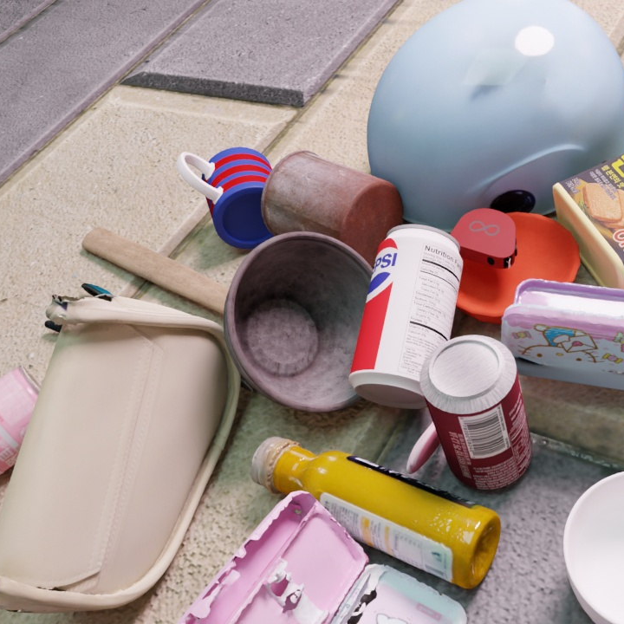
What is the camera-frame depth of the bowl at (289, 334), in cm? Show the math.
Edges: (299, 232), (299, 410)
Real size across the line of sight ~ 14.6 cm
Size in the image = 410 - 232 = 178 px
Focal length ~ 800 px
Distance from the camera = focal length * real size / size in the image = 800 * 14.6 / 178 = 65.6 cm
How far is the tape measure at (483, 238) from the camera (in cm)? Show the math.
Edges: (450, 234), (516, 234)
Real size across the line of sight ~ 5.5 cm
Size in the image = 516 - 450 = 66 px
Distance from the camera = focal length * real size / size in the image = 800 * 5.5 / 66 = 66.7 cm
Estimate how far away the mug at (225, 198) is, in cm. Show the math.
Edges: (237, 146), (238, 248)
Real size across the line of sight ~ 10.2 cm
Size in the image = sqrt((238 - 237)**2 + (248 - 146)**2) = 102 px
Distance from the camera = focal length * real size / size in the image = 800 * 10.2 / 102 = 80.0 cm
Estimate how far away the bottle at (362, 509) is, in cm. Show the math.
Edges: (255, 450), (494, 555)
Real size across the line of sight ~ 18.4 cm
Size in the image = sqrt((494 - 255)**2 + (555 - 450)**2) = 261 px
Distance from the camera = focal length * real size / size in the image = 800 * 18.4 / 261 = 56.4 cm
